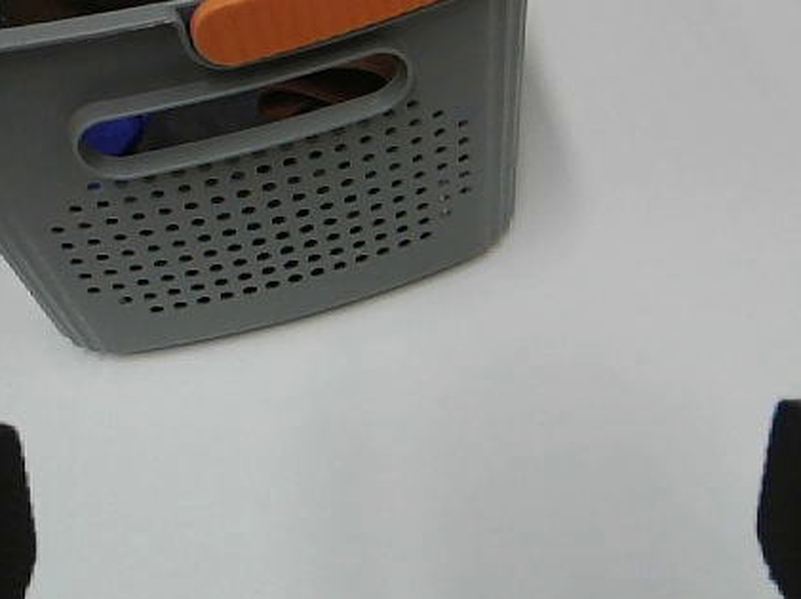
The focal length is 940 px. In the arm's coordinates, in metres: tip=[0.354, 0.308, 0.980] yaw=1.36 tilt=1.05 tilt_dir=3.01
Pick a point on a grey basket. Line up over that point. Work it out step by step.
Grey basket: at (280, 217)
Where the gripper would land: below the image
Gap right in the image ≈ -0.061 m
Gap up in the image ≈ 0.195 m
Image right, in the arm's axes = (cos(yaw), sin(yaw)) = (cos(1.36), sin(1.36)) = (0.209, 0.978)
Image up, in the arm's axes = (-sin(yaw), cos(yaw)) = (-0.978, 0.209)
Move = gap right × image right + gap up × image up = -0.061 × (0.209, 0.978) + 0.195 × (-0.978, 0.209) = (-0.203, -0.019) m
Target = tip + move = (0.354, 0.308) + (-0.203, -0.019) = (0.151, 0.289) m
Length of the move = √((-0.203)² + (-0.019)²) = 0.204 m
Lined up before moving (within 0.02 m)? 0.204 ≥ 0.02, so no
